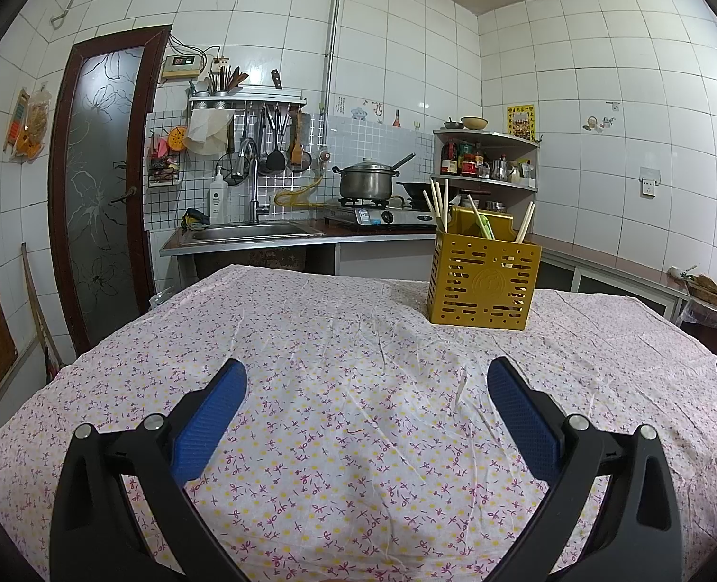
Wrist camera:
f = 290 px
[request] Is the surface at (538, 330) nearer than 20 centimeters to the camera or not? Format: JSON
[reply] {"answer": false}
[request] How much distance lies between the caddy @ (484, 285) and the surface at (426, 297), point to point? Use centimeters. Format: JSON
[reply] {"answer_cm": 12.8}
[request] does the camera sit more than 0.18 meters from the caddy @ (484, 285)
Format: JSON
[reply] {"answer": true}
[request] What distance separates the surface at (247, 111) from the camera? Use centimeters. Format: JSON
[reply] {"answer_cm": 115.8}
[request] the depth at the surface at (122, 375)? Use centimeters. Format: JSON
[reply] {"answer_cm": 21.8}
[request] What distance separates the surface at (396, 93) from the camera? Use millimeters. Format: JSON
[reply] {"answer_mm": 1544}
